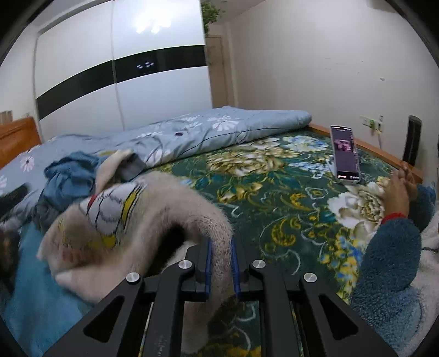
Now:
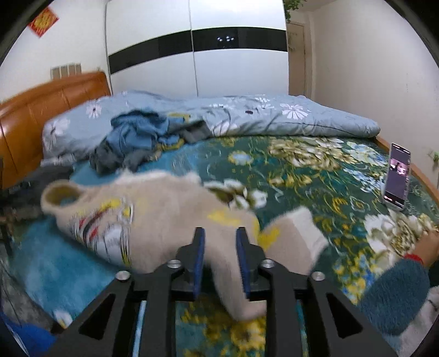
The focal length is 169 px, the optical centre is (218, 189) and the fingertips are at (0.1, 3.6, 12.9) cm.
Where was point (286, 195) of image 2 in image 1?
[243, 209]
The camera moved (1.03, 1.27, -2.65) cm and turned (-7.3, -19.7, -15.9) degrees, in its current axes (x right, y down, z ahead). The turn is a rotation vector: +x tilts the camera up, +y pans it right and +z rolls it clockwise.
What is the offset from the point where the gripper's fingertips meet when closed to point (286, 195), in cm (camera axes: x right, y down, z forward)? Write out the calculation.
In image 1: (243, 209)
Lens distortion: too large to triangulate
Depth ~ 32.4 cm
Right of the camera ~ 13.7 cm
Down from the camera ~ 1.1 cm
Offset = (right, down, depth) - fingertips = (13.7, 1.1, 32.4) - (0.1, 3.6, 12.9) = (13.6, -2.5, 19.5) cm
Between the fingers? no
